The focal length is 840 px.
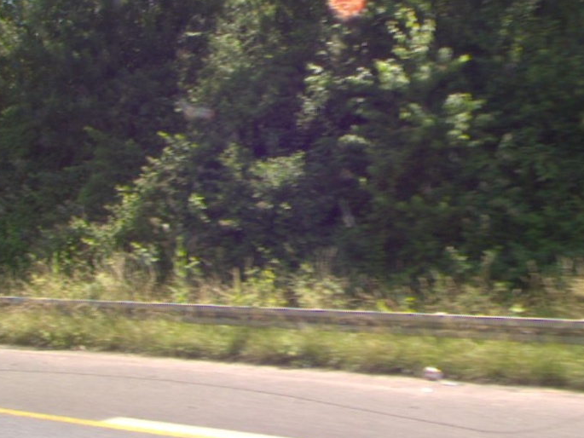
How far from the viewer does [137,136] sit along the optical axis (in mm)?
21249

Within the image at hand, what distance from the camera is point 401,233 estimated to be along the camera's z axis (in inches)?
642

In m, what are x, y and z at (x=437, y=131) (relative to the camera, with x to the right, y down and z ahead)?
(2.61, -1.51, 15.18)

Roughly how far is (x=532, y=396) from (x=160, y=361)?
5.38 metres

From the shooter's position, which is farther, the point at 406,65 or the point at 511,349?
the point at 406,65

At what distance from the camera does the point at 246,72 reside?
19.9 metres

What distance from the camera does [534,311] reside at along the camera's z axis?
491 inches

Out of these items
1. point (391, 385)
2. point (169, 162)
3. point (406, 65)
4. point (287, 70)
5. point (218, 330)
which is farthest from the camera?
point (287, 70)

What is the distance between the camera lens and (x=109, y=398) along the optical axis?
8.90m

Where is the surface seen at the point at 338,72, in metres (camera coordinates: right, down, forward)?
(1.05, -3.16, 18.87)

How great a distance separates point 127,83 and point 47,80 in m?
3.22

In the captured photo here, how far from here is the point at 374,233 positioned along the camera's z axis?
1623 centimetres

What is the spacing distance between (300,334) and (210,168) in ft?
23.5

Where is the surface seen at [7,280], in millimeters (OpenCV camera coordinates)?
(-6500, 1352, 18907)

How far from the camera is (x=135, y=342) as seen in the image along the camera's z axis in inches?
531

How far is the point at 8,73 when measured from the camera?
2622 cm

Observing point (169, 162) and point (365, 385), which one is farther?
point (169, 162)

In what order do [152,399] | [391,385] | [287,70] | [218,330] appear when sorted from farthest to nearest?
1. [287,70]
2. [218,330]
3. [391,385]
4. [152,399]

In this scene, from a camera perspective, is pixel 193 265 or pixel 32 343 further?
pixel 193 265

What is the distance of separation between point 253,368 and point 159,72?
11.7 metres

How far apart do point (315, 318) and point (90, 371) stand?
3288 millimetres

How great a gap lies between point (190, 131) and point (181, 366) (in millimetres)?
9710

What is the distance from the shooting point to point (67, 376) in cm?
1066
